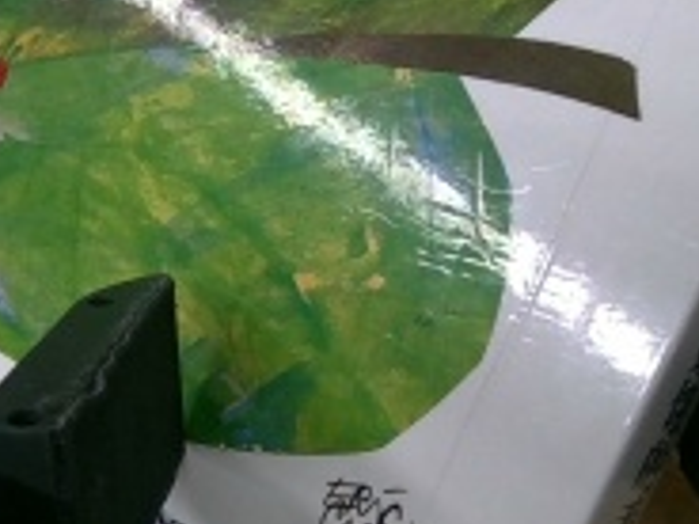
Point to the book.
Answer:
(226, 138)

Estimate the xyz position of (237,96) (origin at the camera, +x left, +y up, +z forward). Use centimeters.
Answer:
(1.3, 1.9, 9.6)

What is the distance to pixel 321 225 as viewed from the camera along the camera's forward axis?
0.089 meters

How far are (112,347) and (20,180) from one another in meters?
0.042

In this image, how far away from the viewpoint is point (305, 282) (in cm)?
8.9

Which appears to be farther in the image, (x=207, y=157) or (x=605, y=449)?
(x=207, y=157)

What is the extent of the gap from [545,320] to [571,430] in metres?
0.011

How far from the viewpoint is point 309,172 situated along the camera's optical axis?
91 millimetres

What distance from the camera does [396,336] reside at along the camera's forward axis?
8.4cm

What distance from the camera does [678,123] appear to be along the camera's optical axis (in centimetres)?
7.6

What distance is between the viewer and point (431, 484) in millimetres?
81

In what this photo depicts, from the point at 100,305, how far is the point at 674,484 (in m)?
0.077

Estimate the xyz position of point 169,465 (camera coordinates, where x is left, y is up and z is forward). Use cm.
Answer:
(1.9, -2.1, 8.6)

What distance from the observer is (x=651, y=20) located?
0.257 feet

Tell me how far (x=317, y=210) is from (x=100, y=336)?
0.027 meters

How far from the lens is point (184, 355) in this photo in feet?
0.308

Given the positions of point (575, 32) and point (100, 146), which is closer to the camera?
point (575, 32)

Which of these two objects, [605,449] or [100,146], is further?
[100,146]
